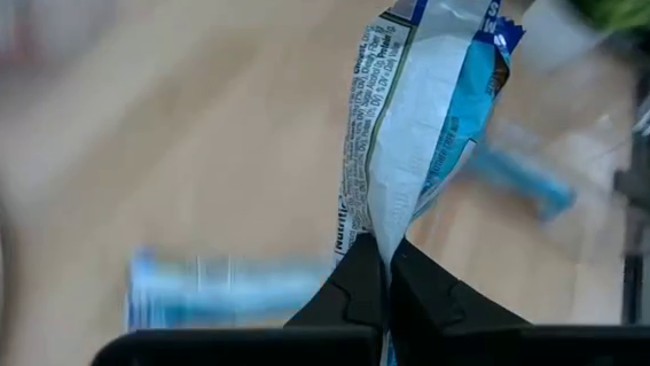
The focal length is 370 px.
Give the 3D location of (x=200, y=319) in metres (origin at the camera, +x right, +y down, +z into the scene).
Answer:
(-0.073, 0.080, 0.221)

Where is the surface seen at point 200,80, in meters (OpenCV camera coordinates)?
(-0.099, -0.081, 0.298)

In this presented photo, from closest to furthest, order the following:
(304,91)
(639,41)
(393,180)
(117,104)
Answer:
(393,180) < (117,104) < (304,91) < (639,41)

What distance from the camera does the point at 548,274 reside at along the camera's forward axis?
305 mm

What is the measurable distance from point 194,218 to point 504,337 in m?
0.24

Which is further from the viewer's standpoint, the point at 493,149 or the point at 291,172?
the point at 493,149

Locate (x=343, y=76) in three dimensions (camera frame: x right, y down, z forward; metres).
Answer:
(0.017, -0.097, 0.337)

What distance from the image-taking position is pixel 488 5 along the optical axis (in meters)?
0.10

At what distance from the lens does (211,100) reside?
0.963ft

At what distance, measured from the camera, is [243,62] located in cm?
31.6

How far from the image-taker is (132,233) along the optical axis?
240 millimetres

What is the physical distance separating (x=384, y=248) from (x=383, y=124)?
33 mm

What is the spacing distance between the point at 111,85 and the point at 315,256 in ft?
0.64

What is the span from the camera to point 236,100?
29.9cm

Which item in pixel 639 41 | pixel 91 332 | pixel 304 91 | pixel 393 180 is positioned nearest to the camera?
pixel 393 180

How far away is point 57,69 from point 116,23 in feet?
0.20

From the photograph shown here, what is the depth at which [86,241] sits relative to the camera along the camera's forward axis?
0.760 ft

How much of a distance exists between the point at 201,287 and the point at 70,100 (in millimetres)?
167

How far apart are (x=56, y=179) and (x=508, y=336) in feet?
0.92

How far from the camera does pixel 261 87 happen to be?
310 millimetres

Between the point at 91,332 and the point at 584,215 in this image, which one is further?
the point at 584,215

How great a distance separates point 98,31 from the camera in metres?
0.29

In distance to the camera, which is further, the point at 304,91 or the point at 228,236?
the point at 304,91
